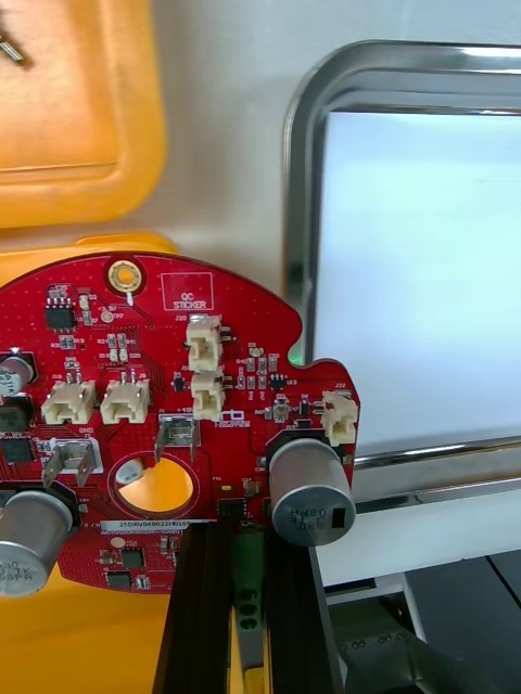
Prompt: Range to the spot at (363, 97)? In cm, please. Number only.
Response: 20.3

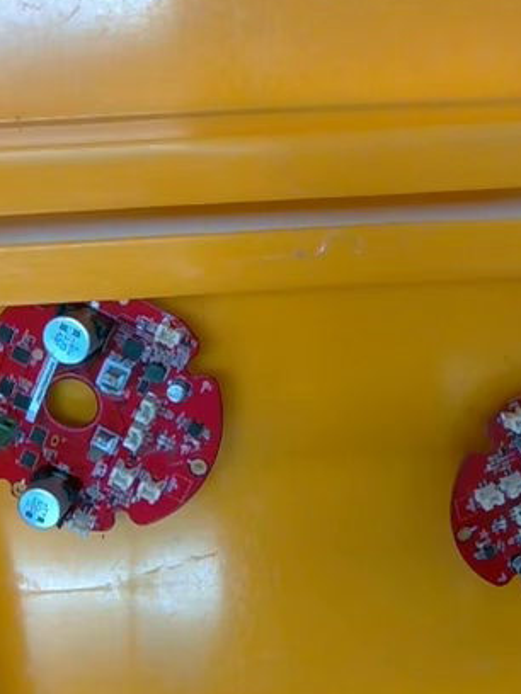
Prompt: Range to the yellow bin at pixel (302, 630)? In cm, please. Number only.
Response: 28.5

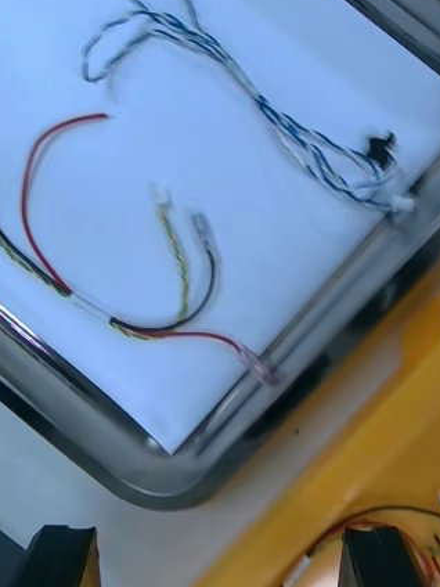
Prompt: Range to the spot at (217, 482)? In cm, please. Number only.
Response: 25.0

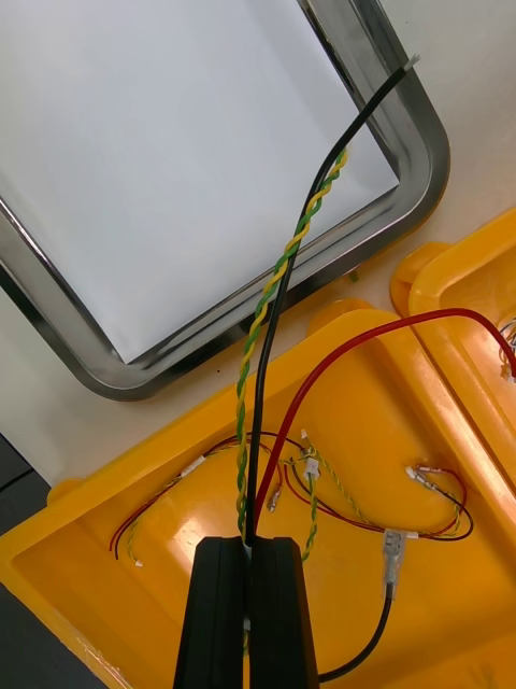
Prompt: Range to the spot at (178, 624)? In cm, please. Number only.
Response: 36.5

